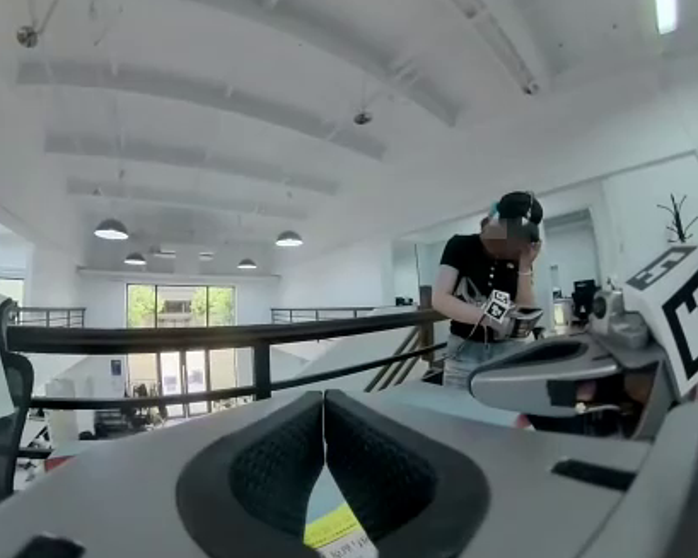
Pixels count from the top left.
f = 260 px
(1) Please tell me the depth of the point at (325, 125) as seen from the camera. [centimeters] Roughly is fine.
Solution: Looks like 360cm.
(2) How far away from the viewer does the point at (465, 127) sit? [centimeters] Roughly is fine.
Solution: That's 340cm.
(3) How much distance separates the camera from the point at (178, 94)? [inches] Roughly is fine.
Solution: Roughly 89in from the viewpoint.
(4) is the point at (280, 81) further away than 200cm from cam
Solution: Yep.
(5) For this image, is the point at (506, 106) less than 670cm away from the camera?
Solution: Yep.
